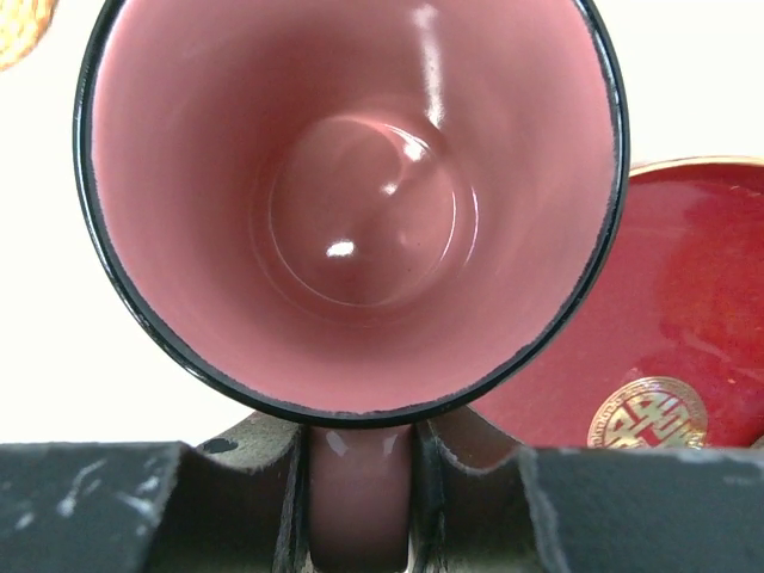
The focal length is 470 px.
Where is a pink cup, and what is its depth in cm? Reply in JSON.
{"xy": [351, 203], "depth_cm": 13.1}
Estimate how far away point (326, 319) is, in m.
0.120
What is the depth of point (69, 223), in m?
0.217
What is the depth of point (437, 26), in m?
0.094
